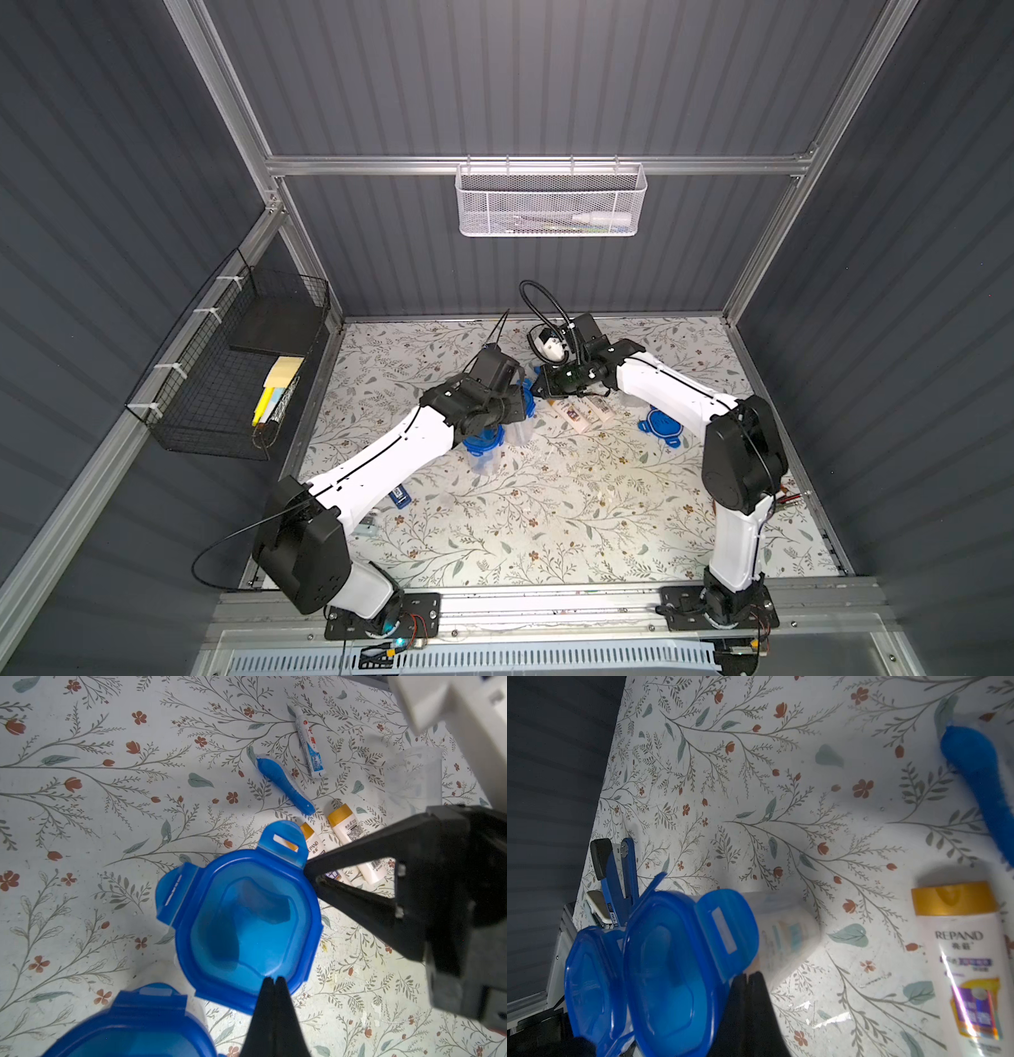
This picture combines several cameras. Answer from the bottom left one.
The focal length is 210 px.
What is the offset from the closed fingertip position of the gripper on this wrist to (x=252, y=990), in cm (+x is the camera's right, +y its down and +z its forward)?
(-0.8, 1.1, 1.8)

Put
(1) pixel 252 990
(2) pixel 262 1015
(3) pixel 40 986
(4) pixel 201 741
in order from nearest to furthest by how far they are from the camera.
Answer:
1. (2) pixel 262 1015
2. (1) pixel 252 990
3. (3) pixel 40 986
4. (4) pixel 201 741

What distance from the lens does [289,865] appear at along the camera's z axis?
12.4cm

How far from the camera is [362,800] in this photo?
0.348 metres

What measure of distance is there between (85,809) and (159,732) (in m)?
0.123

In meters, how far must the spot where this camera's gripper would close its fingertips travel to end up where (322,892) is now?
0.060

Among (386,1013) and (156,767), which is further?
(386,1013)

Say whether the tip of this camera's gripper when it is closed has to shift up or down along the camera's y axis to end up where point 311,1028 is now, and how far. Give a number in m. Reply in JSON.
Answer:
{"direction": "down", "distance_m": 0.141}

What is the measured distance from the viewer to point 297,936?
4.73 inches

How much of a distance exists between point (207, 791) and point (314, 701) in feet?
0.819

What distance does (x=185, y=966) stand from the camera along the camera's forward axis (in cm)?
10.7

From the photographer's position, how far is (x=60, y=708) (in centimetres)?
25.5

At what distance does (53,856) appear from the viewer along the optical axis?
23.1 centimetres

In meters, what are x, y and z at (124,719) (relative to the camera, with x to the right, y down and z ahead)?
(-0.153, -0.166, 0.271)

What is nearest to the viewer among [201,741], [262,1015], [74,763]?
[262,1015]

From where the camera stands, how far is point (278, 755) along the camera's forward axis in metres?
0.320

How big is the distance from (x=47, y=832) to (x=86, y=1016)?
0.174 metres

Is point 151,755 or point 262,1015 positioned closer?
point 262,1015

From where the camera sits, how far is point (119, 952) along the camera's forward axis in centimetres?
23.1

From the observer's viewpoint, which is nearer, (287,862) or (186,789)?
(287,862)

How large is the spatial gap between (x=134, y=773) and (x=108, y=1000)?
0.752ft

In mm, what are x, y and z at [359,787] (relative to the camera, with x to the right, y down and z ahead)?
(184, -127, 350)

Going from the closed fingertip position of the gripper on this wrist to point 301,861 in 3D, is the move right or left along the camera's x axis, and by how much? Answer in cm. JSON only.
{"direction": "right", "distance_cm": 2.1}

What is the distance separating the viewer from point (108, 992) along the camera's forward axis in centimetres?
22.3

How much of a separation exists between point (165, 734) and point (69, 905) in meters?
0.212

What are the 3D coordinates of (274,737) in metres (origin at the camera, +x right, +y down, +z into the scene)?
(0.034, -0.183, 0.322)

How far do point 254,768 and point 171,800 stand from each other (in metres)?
0.122
